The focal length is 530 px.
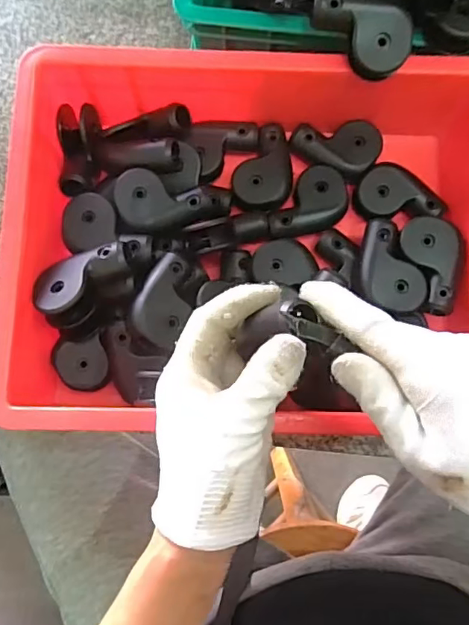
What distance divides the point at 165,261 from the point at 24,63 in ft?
0.543

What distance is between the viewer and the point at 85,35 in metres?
0.476

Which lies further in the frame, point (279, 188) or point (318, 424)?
point (279, 188)

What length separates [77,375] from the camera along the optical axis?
0.396 meters

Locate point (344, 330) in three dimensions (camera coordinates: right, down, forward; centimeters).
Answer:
(5.3, 0.9, 25.5)

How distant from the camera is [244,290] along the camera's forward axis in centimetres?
28.5

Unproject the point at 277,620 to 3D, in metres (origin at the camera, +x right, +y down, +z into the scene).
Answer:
(0.033, 0.234, 0.401)

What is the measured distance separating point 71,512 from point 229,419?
28.8 centimetres

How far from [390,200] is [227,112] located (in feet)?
0.479

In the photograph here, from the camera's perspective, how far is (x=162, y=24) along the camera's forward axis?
1.569 ft

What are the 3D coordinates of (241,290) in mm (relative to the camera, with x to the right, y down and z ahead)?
(4, -12, 285)

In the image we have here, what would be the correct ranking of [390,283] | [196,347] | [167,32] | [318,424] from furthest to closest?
[167,32] → [390,283] → [318,424] → [196,347]

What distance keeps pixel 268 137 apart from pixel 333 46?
80 mm

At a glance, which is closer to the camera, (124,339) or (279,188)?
(124,339)

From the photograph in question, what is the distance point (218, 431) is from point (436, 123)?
323 mm

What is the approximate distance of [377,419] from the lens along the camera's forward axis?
252 millimetres

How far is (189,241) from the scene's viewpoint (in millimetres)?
421

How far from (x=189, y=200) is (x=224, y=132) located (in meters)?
0.074

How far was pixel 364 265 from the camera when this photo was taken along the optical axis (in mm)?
394

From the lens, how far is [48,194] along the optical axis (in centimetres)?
39.5

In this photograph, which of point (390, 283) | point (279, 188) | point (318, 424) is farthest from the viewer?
point (279, 188)

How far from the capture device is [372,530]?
0.535m

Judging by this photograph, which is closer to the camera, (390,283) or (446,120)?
(390,283)
